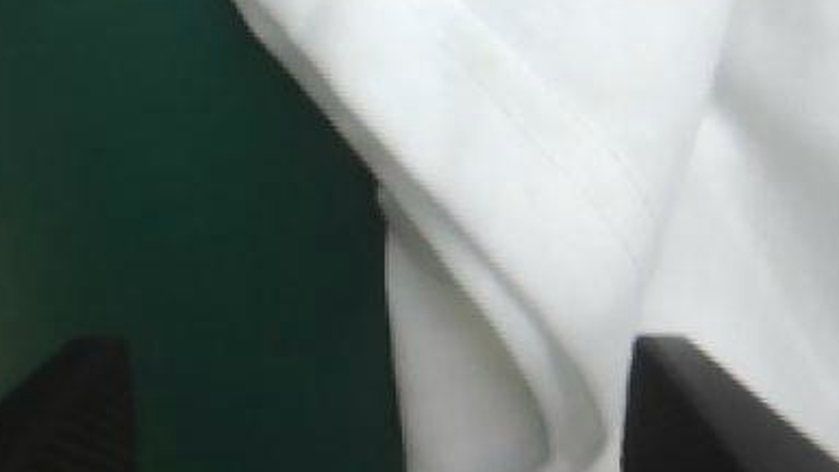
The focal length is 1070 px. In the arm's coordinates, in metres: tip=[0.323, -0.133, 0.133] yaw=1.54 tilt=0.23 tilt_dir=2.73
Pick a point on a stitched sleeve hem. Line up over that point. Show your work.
Stitched sleeve hem: at (451, 127)
Going straight down, the gripper lands at: (358, 285)
Offset right in the image ≈ 0.013 m
Offset up in the image ≈ 0.025 m
Image right, in the arm's axes = (cos(yaw), sin(yaw)) = (cos(1.54), sin(1.54)) = (0.031, 1.000)
Image up, in the arm's axes = (-sin(yaw), cos(yaw)) = (-1.000, 0.031)
Move = offset right × image right + offset up × image up = 0.013 × (0.031, 1.000) + 0.025 × (-1.000, 0.031) = (-0.025, 0.014) m
Target = tip + move = (0.323, -0.133) + (-0.025, 0.014) = (0.298, -0.119) m
Distance to move = √((-0.025)² + 0.014²) = 0.029 m
Lined up before moving (within 0.02 m)? 0.029 ≥ 0.02, so no
